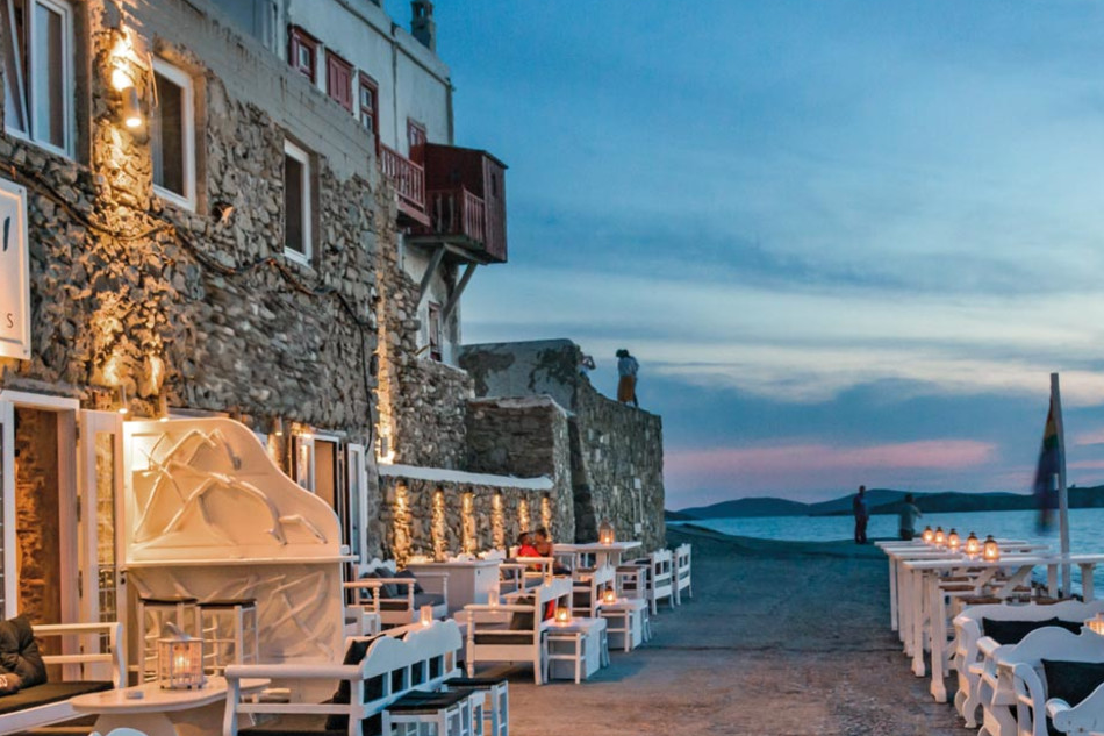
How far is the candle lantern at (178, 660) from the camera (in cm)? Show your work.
Endpoints: (173, 622), (173, 689)
Physical size ≈ 33.8 cm
Size in the image = 689 - 622 = 67 px
Focal length ≈ 1560 px
Distance from the camera = focal length · physical size / size in the image = 1560 · 33.8 / 67 = 787.0 cm
